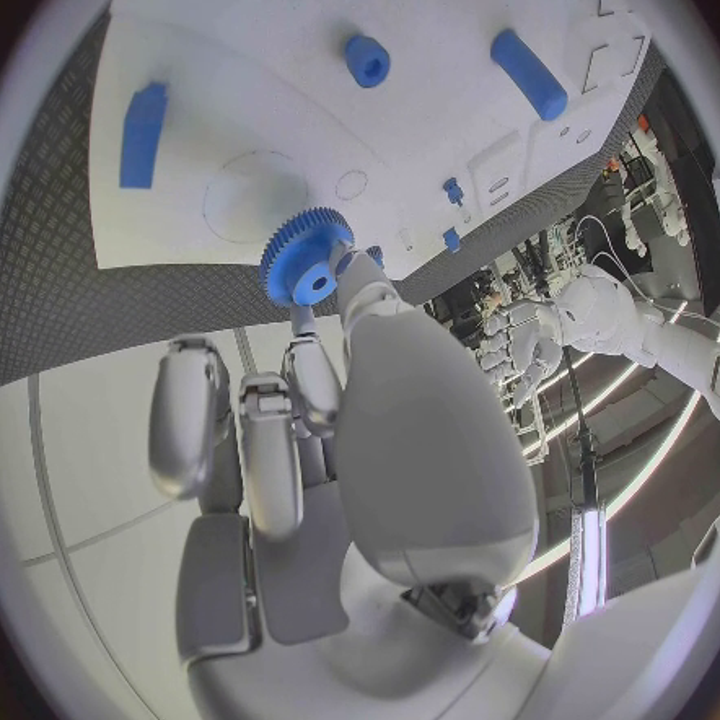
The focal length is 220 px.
Distance of the point at column 166, row 318 from the lens, in mm? -> 161
Determine the distance from the point at column 316, row 119 to the point at column 225, row 250. Measure in mm. -> 96
Roughly how far is the point at column 484, row 246 from the point at column 510, row 238 in the actual scene, in mm? -> 104
Which sits further from the lens, the point at column 316, row 119 or the point at column 492, row 158? -> point at column 492, row 158
So how far away from us is the point at column 484, row 246 in this picture, in mm? -> 417
Depth estimate for the point at column 336, row 183, please. Measure in mm. -> 127
Please report the distance between the lens and the point at column 510, row 238. Measure in mm. -> 435
